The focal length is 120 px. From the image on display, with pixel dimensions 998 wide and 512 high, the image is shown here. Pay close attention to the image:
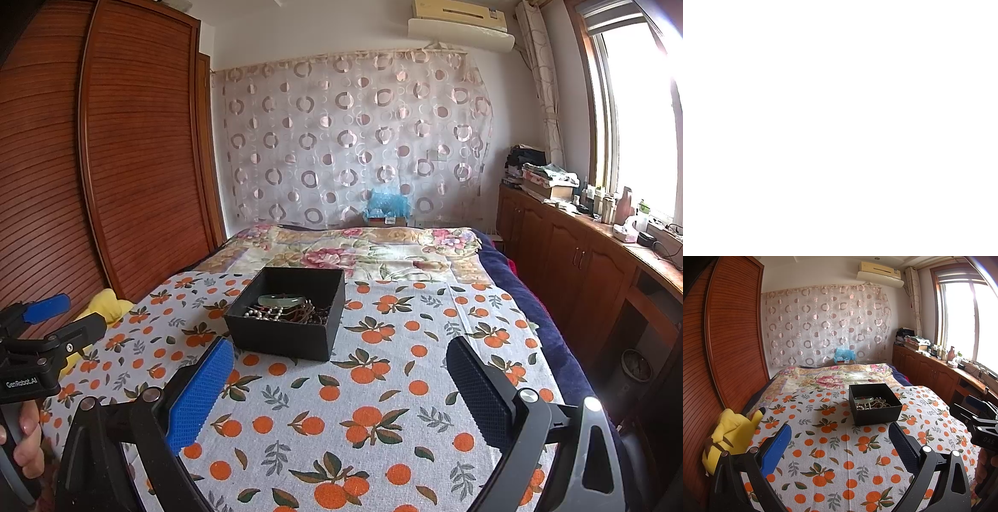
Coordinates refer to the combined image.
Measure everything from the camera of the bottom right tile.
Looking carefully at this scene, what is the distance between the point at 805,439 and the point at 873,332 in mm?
2155

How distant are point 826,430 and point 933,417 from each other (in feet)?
1.142

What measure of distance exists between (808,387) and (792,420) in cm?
79.5

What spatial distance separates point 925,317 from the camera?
1.436 m

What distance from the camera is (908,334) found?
69.07 inches

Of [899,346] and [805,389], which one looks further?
[899,346]

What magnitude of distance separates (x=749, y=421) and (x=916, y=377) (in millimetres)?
1997

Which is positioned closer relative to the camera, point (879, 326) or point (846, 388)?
point (846, 388)

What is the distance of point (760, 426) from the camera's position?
290mm

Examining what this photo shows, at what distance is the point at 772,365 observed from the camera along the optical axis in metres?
2.021

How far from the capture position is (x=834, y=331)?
1.918m

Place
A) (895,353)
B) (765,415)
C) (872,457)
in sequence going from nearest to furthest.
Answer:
1. (872,457)
2. (765,415)
3. (895,353)

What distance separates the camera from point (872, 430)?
0.954 feet

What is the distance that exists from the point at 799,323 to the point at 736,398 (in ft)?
5.326

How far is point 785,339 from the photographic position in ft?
6.035

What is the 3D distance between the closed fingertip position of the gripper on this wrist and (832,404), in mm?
263

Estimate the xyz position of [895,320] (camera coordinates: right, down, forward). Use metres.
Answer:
(1.059, -1.334, 1.867)

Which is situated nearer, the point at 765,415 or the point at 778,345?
the point at 765,415

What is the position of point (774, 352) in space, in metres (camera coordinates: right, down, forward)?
(-1.211, -0.683, 1.919)

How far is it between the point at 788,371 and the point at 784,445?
4.539 ft

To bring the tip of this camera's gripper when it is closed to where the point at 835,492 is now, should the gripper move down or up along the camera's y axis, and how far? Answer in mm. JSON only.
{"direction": "down", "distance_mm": 148}

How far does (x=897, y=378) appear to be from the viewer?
1.238 meters

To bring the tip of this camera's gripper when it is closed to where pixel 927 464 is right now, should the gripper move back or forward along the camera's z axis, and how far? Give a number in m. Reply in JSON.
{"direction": "back", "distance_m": 0.084}

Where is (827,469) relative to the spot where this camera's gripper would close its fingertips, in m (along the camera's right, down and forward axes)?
(-0.025, 0.123, 0.072)

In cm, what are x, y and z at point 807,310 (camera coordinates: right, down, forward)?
(-54.7, -132.4, 166.4)

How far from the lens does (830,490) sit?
0.532ft

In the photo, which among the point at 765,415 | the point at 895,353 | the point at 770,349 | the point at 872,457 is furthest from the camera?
the point at 895,353
